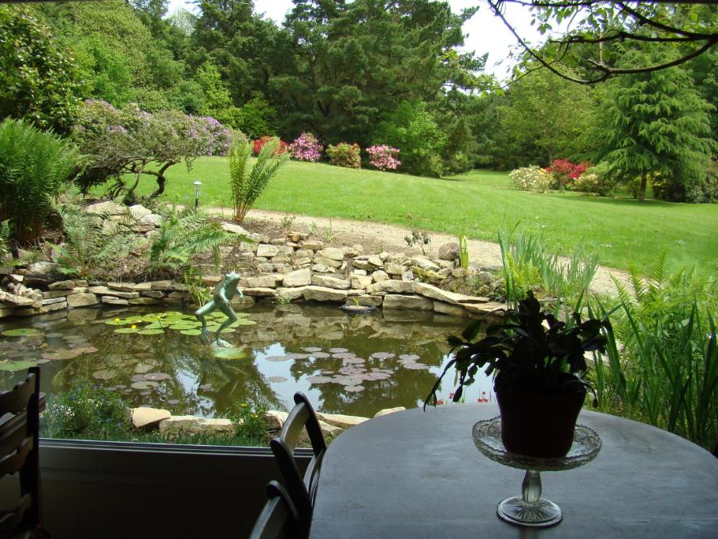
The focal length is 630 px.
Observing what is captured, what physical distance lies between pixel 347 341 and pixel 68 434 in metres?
1.96

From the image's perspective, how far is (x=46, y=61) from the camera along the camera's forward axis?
10.7 ft

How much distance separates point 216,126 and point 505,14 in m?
1.49

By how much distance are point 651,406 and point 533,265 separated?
2.98ft

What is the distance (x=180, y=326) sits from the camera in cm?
408

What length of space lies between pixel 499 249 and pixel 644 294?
1.10m

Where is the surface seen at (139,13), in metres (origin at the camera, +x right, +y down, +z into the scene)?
(-0.95, -1.11, 2.71)

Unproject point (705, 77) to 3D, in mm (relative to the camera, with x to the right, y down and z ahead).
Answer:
(1204, -665, 2194)

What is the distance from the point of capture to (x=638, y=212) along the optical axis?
2465 millimetres

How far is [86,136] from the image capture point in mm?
4418

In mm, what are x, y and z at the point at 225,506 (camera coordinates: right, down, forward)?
(-403, 711, 1878)

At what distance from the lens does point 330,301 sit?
187 inches

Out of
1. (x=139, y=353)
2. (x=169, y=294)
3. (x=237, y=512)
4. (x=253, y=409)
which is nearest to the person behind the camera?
(x=237, y=512)

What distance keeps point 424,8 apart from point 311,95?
0.60m

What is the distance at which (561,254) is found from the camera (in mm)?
2855

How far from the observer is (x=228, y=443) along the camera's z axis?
2.30 metres

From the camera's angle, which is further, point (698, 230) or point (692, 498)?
point (698, 230)

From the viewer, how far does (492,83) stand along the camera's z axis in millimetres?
2414

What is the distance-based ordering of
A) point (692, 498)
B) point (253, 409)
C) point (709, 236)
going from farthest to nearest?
1. point (253, 409)
2. point (709, 236)
3. point (692, 498)

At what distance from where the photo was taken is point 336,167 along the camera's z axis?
291 centimetres

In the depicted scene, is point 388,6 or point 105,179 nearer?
point 388,6

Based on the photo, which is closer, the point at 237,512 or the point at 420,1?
the point at 237,512

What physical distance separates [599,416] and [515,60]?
1.42 meters
